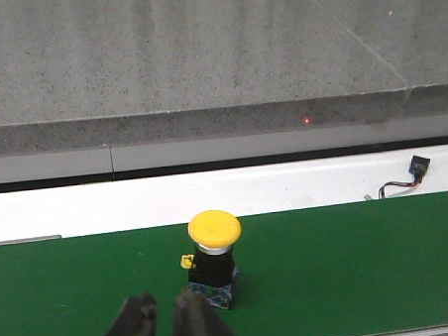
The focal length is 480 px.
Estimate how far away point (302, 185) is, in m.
0.616
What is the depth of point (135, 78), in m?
0.647
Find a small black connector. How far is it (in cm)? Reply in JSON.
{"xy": [418, 168], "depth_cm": 61.8}
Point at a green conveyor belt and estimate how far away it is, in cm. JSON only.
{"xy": [384, 267], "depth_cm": 41.2}
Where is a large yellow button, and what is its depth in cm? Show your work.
Pixel: (214, 228)
Edge pixels: (188, 229), (241, 229)
Size in the image = 241 - 188 = 53 px
Actual size ≈ 3.8 cm
Depth = focal length · actual size / size in the image = 480 · 3.8 / 53 = 34.4 cm
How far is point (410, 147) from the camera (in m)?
0.678
